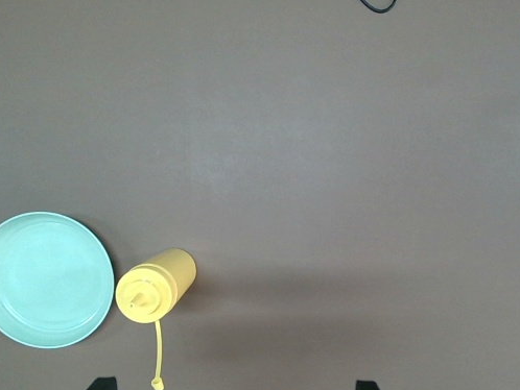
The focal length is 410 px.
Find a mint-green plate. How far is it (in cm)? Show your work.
Position in the image: (42, 268)
Edge pixels: (43, 212), (43, 347)
Size in the image = 347 - 212 = 135 px
True size ≈ 19.7 cm
Distance = focal length * true size / size in the image = 410 * 19.7 / 135 = 59.8 cm
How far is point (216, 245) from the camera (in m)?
0.59
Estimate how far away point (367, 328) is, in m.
0.61
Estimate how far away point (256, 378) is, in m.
0.61
